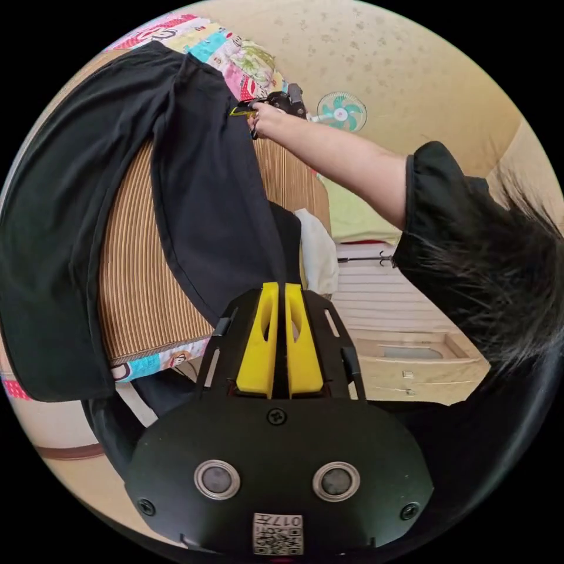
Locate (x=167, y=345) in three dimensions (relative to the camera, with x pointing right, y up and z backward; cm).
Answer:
(-21.6, -10.3, -24.5)

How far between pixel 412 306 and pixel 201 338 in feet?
8.68

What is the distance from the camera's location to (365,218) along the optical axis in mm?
1770

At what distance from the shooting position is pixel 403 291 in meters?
2.02

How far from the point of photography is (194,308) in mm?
300

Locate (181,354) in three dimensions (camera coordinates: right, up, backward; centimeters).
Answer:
(-20.2, -12.9, -27.0)

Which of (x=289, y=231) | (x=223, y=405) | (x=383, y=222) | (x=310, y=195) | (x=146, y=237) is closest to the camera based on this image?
(x=223, y=405)

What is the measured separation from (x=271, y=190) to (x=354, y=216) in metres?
1.64

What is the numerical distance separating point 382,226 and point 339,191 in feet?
2.27

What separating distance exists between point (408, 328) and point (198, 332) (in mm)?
2746

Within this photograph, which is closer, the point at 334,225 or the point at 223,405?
the point at 223,405

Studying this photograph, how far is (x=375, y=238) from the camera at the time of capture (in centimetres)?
191.4

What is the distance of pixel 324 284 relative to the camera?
637mm

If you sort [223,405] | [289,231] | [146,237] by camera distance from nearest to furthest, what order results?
[223,405]
[146,237]
[289,231]

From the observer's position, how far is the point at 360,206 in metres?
1.76

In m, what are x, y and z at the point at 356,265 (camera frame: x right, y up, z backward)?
(1.045, 0.332, -2.288)

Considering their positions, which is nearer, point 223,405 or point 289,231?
point 223,405

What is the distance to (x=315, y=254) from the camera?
1.959ft

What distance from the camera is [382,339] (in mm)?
2211

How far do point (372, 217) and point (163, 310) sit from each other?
216.3 cm

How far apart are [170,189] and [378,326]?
9.050ft

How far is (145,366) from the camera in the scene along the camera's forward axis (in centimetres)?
20.4
